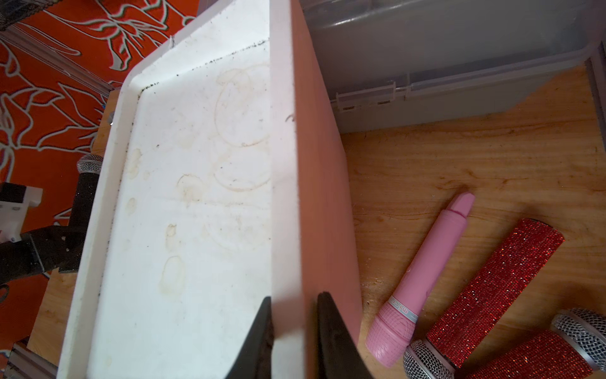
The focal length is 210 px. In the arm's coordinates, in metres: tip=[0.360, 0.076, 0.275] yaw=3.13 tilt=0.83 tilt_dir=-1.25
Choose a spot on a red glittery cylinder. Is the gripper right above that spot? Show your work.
Red glittery cylinder: at (516, 261)
Going straight down, the gripper lands at: (299, 306)
Gap right in the image ≈ 0.184 m
Gap up in the image ≈ 0.018 m
Image right, in the arm's axes = (cos(yaw), sin(yaw)) = (cos(3.13), sin(3.13)) = (-1.000, 0.012)
Image up, in the arm's axes = (-sin(yaw), cos(yaw)) = (-0.012, -1.000)
Move = gap right × image right + gap up × image up = 0.184 × (-1.000, 0.012) + 0.018 × (-0.012, -1.000) = (-0.184, -0.016) m
Goal = tip + move = (0.360, 0.076) + (-0.184, -0.016) = (0.176, 0.060) m
Distance to move = √((-0.184)² + (-0.016)²) = 0.185 m
Lined up (within 0.02 m)? 0.185 ≥ 0.02, so no
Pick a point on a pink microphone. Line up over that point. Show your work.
Pink microphone: at (392, 328)
Going straight down, the gripper lands at: (299, 306)
Gap right in the image ≈ 0.044 m
Gap up in the image ≈ -0.057 m
Image right, in the arm's axes = (cos(yaw), sin(yaw)) = (cos(3.13), sin(3.13)) = (-1.000, 0.012)
Image up, in the arm's axes = (-sin(yaw), cos(yaw)) = (-0.012, -1.000)
Move = gap right × image right + gap up × image up = 0.044 × (-1.000, 0.012) + (-0.057) × (-0.012, -1.000) = (-0.043, 0.058) m
Goal = tip + move = (0.360, 0.076) + (-0.043, 0.058) = (0.317, 0.134) m
Distance to move = √((-0.043)² + 0.058²) = 0.072 m
Lined up to begin with (within 0.02 m)? 0.072 ≥ 0.02, so no
